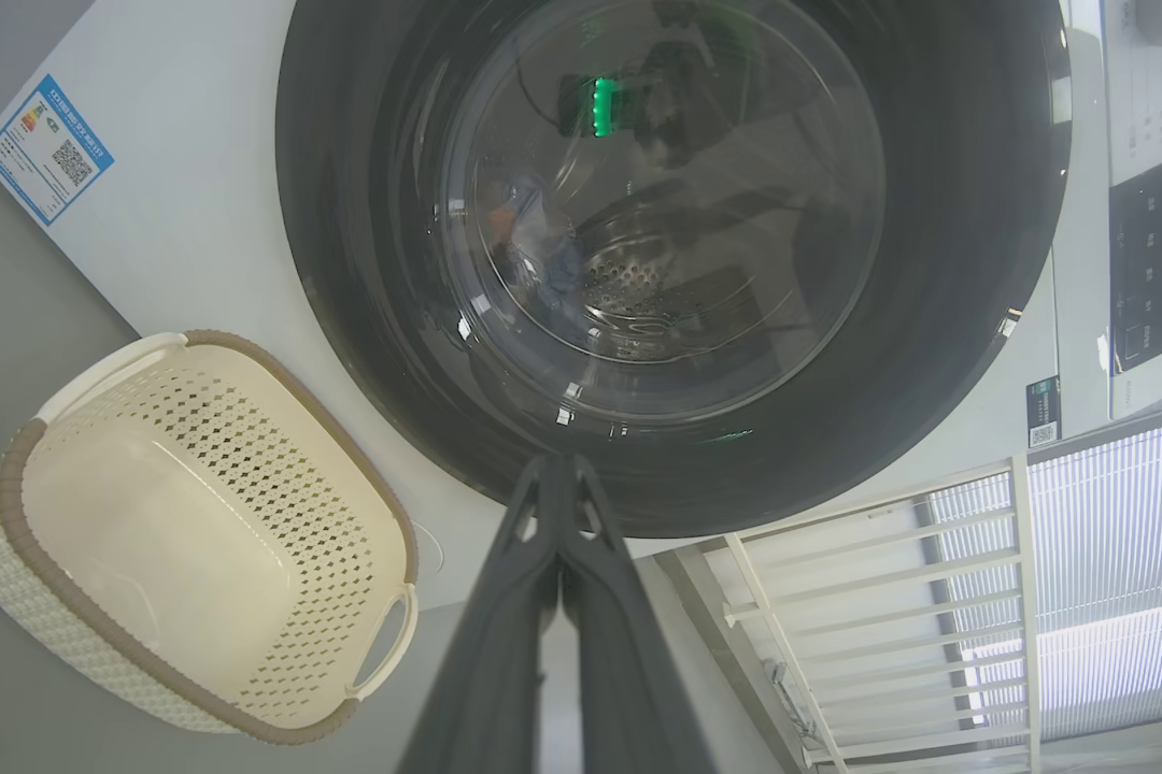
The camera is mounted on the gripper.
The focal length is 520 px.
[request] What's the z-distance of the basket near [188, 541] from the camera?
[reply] roughly 45.6 cm
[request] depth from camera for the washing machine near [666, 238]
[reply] roughly 37.8 cm
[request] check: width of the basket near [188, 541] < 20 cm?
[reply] no
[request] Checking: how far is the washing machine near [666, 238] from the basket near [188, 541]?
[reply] roughly 48.5 cm
